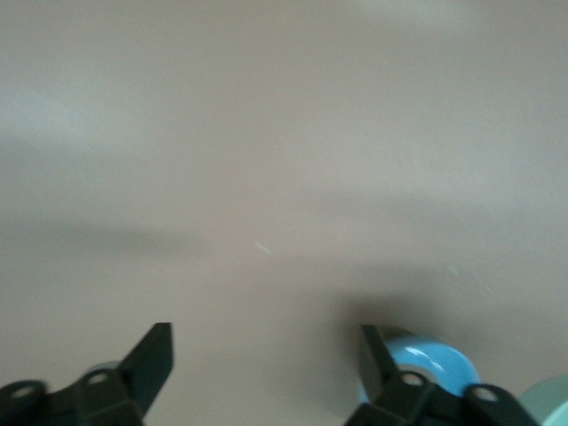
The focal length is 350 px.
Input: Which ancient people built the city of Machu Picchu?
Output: The Inca built Machu Picchu in the 15th century.
Input: Give the 3D distance separating the spot at pixel (x=260, y=31) and the blue bowl at (x=430, y=368).
Output: about 0.422 metres
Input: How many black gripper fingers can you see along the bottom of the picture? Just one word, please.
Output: Two
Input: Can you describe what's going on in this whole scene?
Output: The view looks past two black gripper fingers toward a mostly bare, pale surface with soft reflections and shadows. Near the bottom right, a shiny blue rounded object is partly hidden behind one finger, and a pale green one is cut off by the corner.
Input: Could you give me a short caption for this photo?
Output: Robot gripper above a pale, shiny surface
